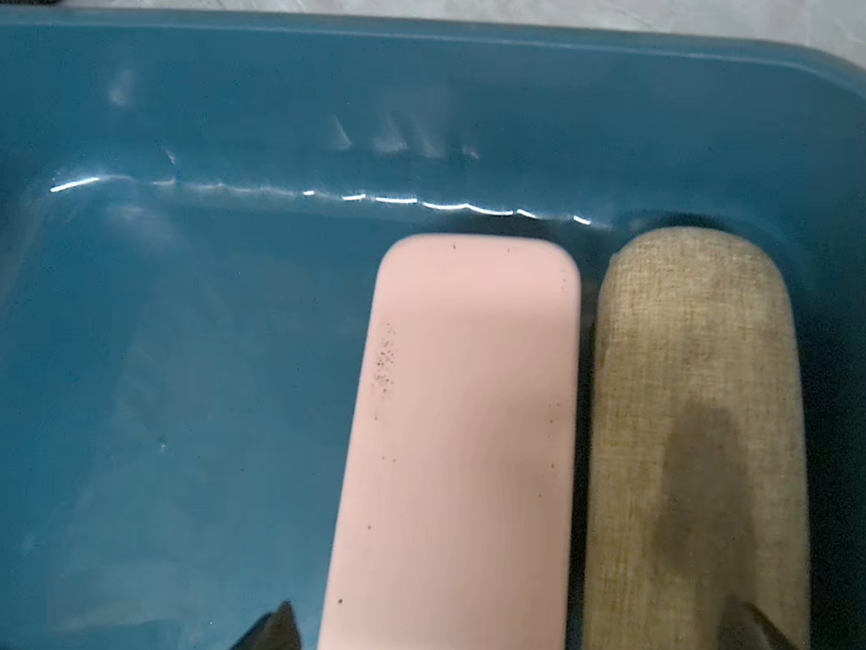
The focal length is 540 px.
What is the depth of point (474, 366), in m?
0.170
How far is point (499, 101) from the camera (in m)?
0.177
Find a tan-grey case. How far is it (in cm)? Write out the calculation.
Position in the image: (693, 438)
Endpoints: (587, 520), (807, 527)
Apparent span = √((807 - 587)² + (527 - 520)²) = 220 px
Physical span ≈ 6.0 cm
Depth = focal length × physical span / apparent span = 540 × 6.0 / 220 = 14.7 cm
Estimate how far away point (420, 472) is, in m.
0.162
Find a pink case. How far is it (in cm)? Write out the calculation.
Position in the image: (461, 480)
Endpoints: (337, 523), (570, 537)
Apparent span = √((570 - 337)² + (537 - 523)²) = 233 px
Physical span ≈ 6.8 cm
Depth = focal length × physical span / apparent span = 540 × 6.8 / 233 = 15.8 cm
